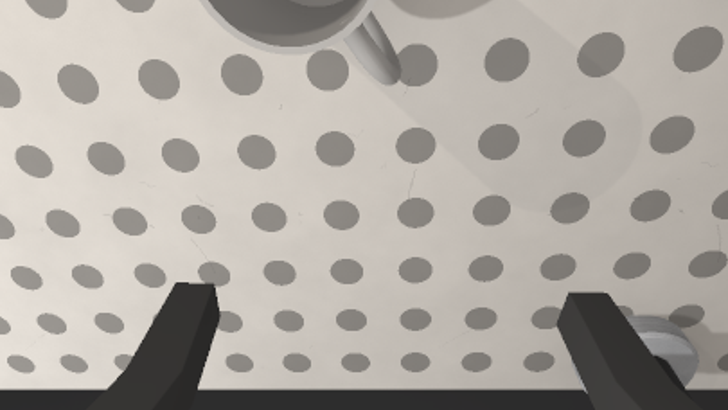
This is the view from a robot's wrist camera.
| the spot at pixel 189,202 left-right offset from the jaws (inches; use signs: + is right) | -5.0 |
| fingertip-to-spot at pixel 716,193 lateral offset (inches; positive means right) | 9.1 |
| TCP lateral offset to the spot at pixel 523,328 (inches; use signs: + is right) | 5.2 |
